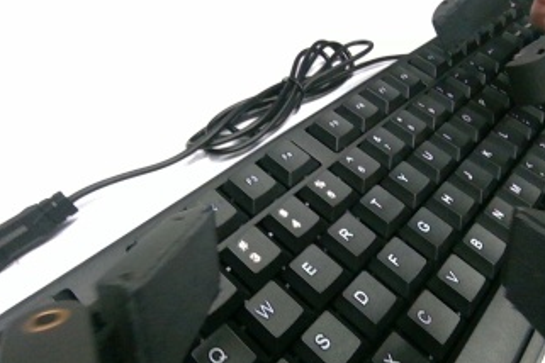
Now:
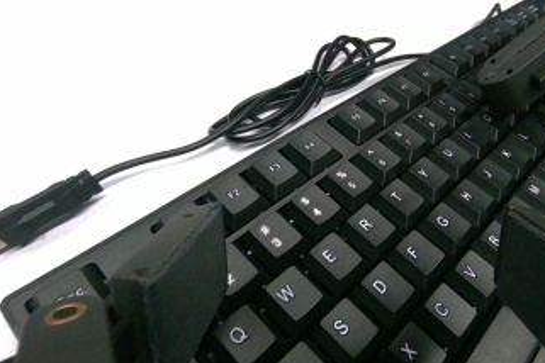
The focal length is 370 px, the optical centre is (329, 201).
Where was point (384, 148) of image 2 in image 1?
[363, 154]
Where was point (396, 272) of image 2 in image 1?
[378, 281]
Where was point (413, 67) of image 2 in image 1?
[392, 68]
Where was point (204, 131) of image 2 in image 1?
[183, 145]
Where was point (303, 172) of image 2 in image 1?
[281, 183]
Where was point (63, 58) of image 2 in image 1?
[35, 76]
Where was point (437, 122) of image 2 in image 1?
[416, 125]
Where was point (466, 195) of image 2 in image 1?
[447, 199]
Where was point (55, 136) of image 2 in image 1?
[28, 157]
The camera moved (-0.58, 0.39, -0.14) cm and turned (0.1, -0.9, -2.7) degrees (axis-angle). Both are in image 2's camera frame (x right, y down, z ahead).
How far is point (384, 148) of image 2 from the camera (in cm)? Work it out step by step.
In image 1: (363, 154)
Lens distortion: small
Without the rotation = (363, 154) rotated by (-0.1, 0.9, 2.7) degrees = (371, 156)
Shift in x = 371 - 384 = -13 px
Pixels from centre = 371 - 329 = 42 px
Depth = (focal length · move right - pixels from centre · move ahead) / shift = (370 · (-0.58) - 42 · (-0.14)) / (-13) = (-214.6 - (-5.88)) / (-13) = -208.72 / (-13) = 16.1 cm
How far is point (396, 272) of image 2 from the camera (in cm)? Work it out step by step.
In image 1: (378, 281)
Lens distortion: small
Without the rotation = (378, 281) rotated by (-0.1, 0.9, 2.7) degrees = (380, 284)
Shift in x = 380 - 396 = -16 px
Pixels from centre = 380 - 329 = 51 px
Depth = (focal length · move right - pixels from centre · move ahead) / shift = (370 · (-0.58) - 51 · (-0.14)) / (-16) = (-214.6 - (-7.14)) / (-16) = -207.46 / (-16) = 13.0 cm
